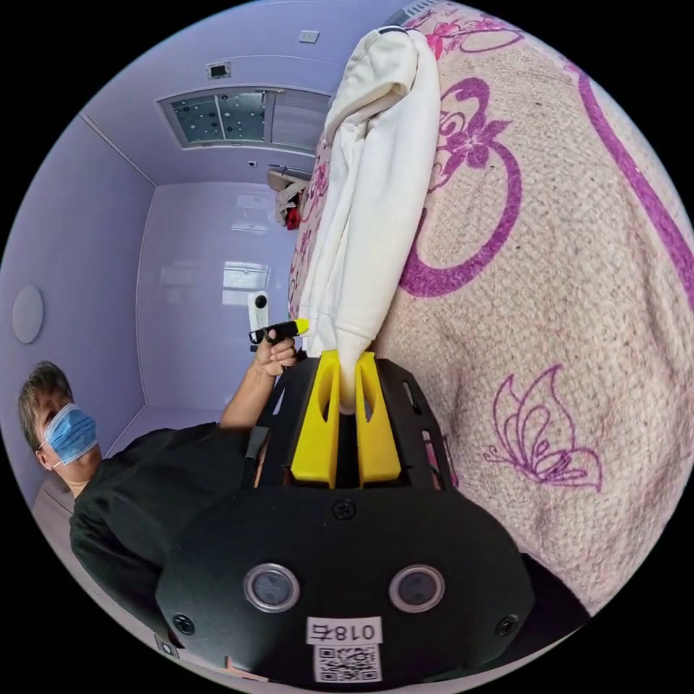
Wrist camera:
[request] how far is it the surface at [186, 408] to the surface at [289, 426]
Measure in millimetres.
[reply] 3709
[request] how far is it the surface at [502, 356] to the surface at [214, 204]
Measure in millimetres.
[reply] 3438
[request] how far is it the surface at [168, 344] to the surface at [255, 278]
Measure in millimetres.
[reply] 1630
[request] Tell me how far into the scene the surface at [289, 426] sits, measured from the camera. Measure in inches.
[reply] 2.9
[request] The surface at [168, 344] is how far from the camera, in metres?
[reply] 2.309
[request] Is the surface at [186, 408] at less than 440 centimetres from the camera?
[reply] Yes.
